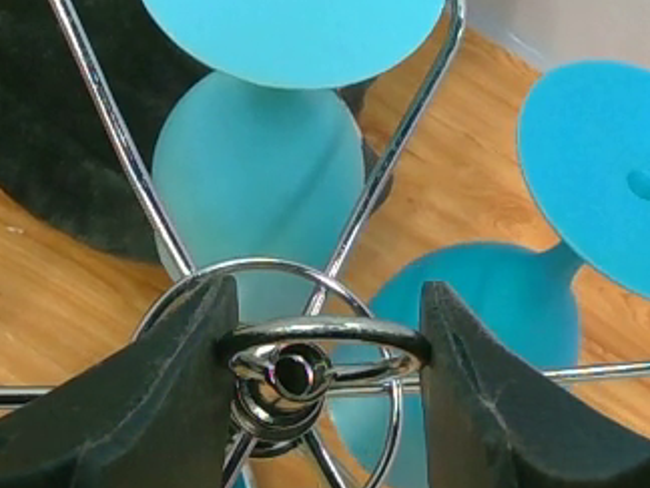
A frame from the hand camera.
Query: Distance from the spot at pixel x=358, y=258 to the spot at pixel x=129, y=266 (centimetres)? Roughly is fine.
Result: 15
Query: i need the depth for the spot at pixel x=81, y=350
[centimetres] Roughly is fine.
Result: 47
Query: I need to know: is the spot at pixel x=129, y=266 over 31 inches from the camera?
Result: No
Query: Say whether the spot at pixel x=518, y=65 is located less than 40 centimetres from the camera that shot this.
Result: No
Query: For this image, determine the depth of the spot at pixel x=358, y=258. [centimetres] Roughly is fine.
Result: 54
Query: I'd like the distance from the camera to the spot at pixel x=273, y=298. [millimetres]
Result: 248
